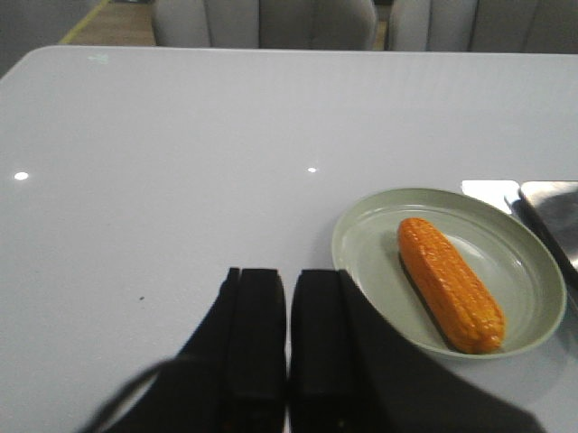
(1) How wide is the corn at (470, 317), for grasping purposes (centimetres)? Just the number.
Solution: 4.5
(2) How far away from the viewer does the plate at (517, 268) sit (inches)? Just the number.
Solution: 16.2
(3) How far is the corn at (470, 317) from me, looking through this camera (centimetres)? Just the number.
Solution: 32.8
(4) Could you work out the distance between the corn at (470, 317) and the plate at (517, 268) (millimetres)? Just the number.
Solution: 114
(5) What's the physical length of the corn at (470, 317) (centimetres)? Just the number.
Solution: 13.0
